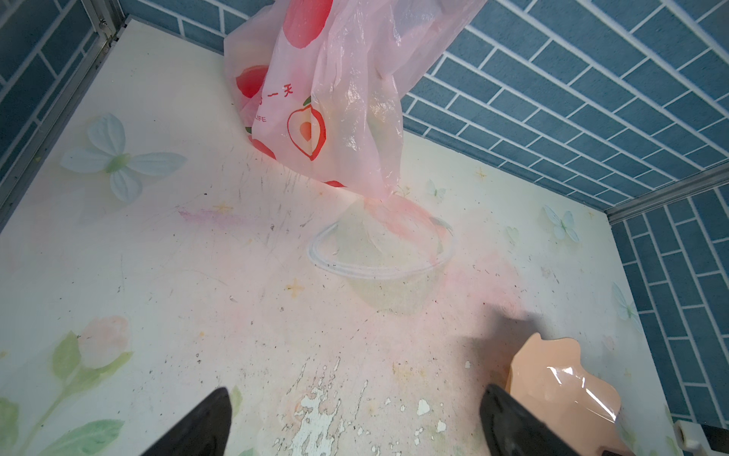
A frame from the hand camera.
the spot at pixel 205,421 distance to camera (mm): 76
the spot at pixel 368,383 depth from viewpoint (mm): 340
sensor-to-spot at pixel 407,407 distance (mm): 349
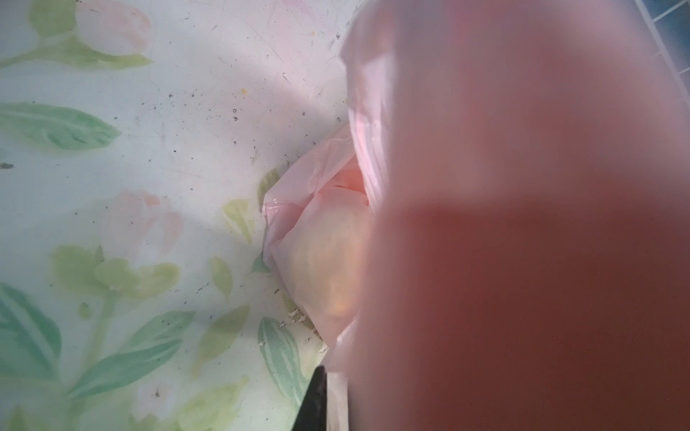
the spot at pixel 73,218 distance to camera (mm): 132
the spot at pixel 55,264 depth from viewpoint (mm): 124
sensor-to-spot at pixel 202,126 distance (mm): 176
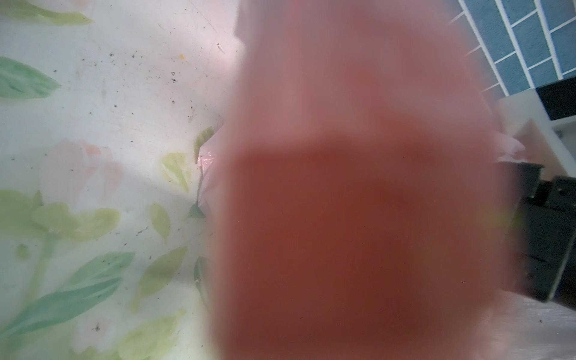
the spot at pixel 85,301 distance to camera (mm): 118
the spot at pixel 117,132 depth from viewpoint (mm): 146
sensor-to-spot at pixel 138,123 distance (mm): 154
